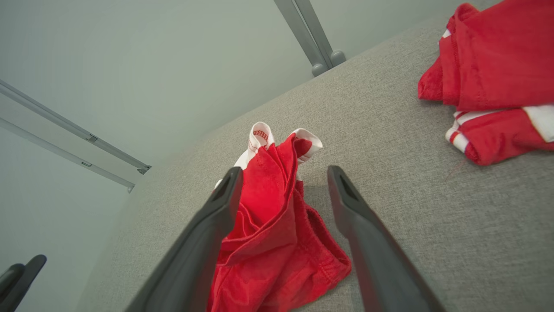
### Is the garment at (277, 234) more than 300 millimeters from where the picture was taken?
No.

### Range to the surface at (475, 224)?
135 millimeters.

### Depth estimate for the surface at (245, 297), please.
139 millimeters.

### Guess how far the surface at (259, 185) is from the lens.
160 millimeters.

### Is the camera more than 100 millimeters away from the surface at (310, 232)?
Yes.

